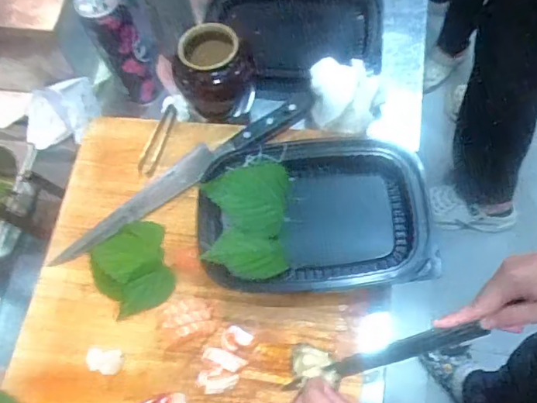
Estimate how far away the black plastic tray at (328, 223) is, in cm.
54.8
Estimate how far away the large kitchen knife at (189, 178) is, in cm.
58.1
